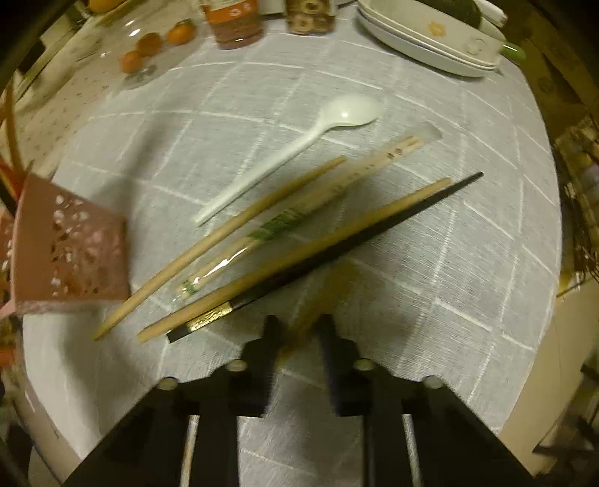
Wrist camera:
What's the camera depth reading for the point at (259, 315)?
[A] 26.6 centimeters
[B] 12.6 centimeters
[C] 6.0 centimeters
Answer: [B]
Could you tell me how far apart the point at (394, 188) and the point at (274, 355) really are?
[A] 6.5 centimeters
[B] 20.9 centimeters
[C] 3.6 centimeters
[D] 11.6 centimeters
Answer: [D]
Along the optical axis, what's the offset from the point at (274, 355) to the point at (259, 287)?
[A] 3.7 centimeters
[B] 1.7 centimeters
[C] 2.5 centimeters
[D] 1.1 centimeters
Answer: [A]
Estimate the camera's range to the point at (417, 303).
[A] 18.3 centimeters
[B] 41.0 centimeters
[C] 27.4 centimeters
[D] 12.2 centimeters
Answer: [D]
Depth of the point at (288, 266) from the viewer?
[A] 12.7 centimeters
[B] 27.9 centimeters
[C] 5.8 centimeters
Answer: [A]
